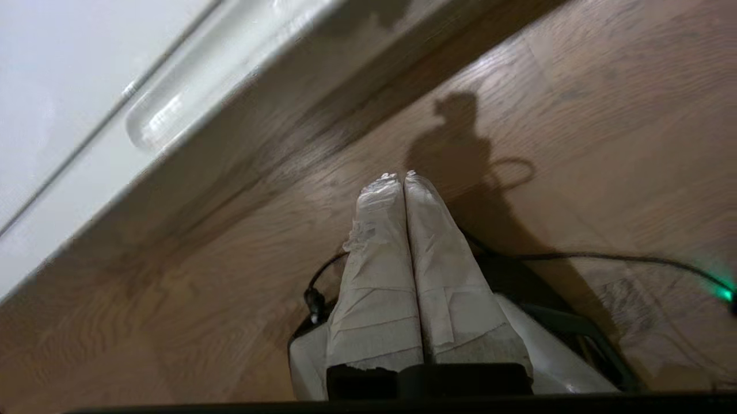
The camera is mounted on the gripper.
Could you estimate how far the surface at (202, 265) is from the camera? A rough figure will do.
31 inches
Need depth of the surface at (582, 130) from the camera. A rough figure will do.
23 inches
Q: distance between the surface at (583, 112) and the surface at (176, 332)? A rough figure will do.
34 inches
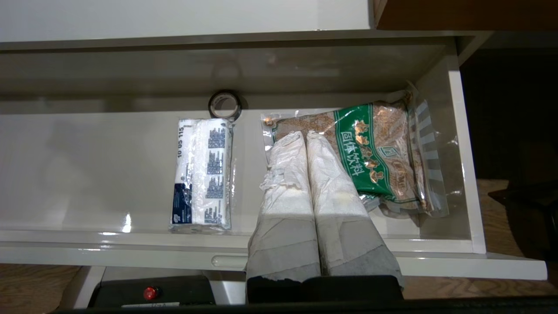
Could you estimate how far the surface at (43, 145) is from the camera? A rough figure will do.
22 inches
Need depth of the surface at (517, 249) from the camera. A rough figure will do.
33 inches
Q: distance between the tissue pack at (203, 175) and the surface at (359, 35)? A rough figure will do.
12 inches
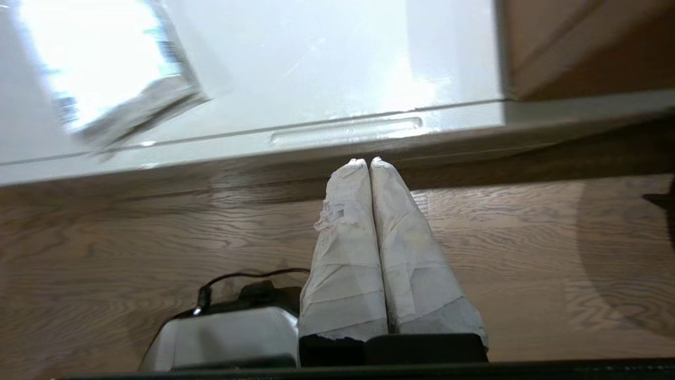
Could you estimate how far the bright tissue pack at (105, 69) is from the camera? A rough figure will do.
11 inches
Need depth of the surface at (140, 61) from the camera. A rough figure will do.
11 inches
Q: distance between the bright tissue pack at (105, 69) and the surface at (464, 253)? A rough figure will do.
30 inches
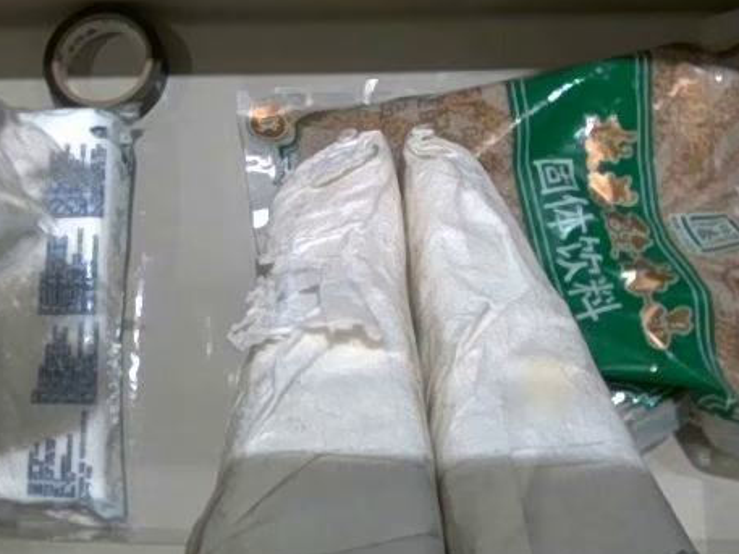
Could you estimate how far the tissue pack at (28, 354) is from the camera? A rough figure will do.
18 inches
Need depth of the surface at (209, 126) from the camera. A rough figure will do.
21 inches
Q: distance between the surface at (337, 115) and the tissue pack at (28, 354)? A rough figure will do.
7 inches
